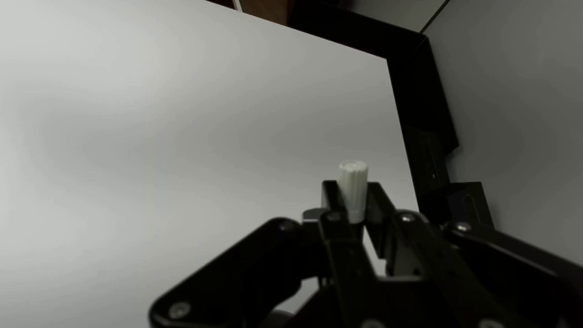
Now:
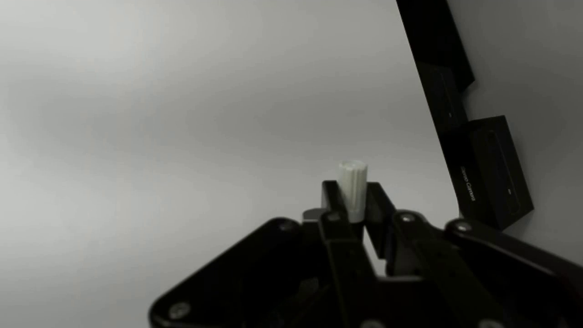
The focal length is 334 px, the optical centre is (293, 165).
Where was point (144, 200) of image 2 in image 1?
[150, 234]
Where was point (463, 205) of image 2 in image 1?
hidden
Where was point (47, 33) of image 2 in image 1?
[86, 84]
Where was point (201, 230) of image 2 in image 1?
[195, 265]
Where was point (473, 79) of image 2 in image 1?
[458, 144]
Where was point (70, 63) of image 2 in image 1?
[102, 110]
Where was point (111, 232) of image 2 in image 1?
[118, 260]
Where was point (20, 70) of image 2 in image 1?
[61, 114]
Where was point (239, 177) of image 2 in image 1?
[234, 220]
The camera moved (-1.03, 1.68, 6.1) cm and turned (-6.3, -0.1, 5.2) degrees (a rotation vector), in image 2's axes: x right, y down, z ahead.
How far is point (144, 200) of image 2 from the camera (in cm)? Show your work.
Match in image 1: (150, 234)
Lens distortion: small
With the camera's turn undone = (150, 234) rotated by (6.3, 0.1, -5.2) degrees = (158, 209)
Shift in x = 158 - 144 = 14 px
Pixels from centre = 158 - 293 = -135 px
Depth = (focal length · move right - pixels from centre · move ahead) / shift = (334 · (-1.03) - (-135) · 6.1) / 14 = (-344.02 - (-823.5)) / 14 = 479.48 / 14 = 34.2 cm
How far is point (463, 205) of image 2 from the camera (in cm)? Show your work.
Match in image 1: hidden, so can't triangulate
Depth ≈ 67.9 cm
